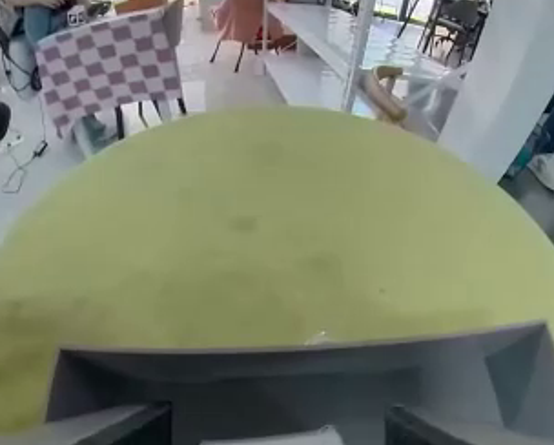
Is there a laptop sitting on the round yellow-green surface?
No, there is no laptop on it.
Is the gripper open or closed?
It looks open.
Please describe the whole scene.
A large, rounded yellow-green surface fills the middle of the view, with a grey box-like shape with raised edges in front of it at the bottom. Behind it is a bright room with a pale floor, chairs, a white shelf-like structure and a white pillar. A cloth with a purple-and-white checked pattern hangs at the upper left, and cables lie on the floor nearby.
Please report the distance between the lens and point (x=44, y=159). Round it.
1.6 metres
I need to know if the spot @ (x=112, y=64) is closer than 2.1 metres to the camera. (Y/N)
Y
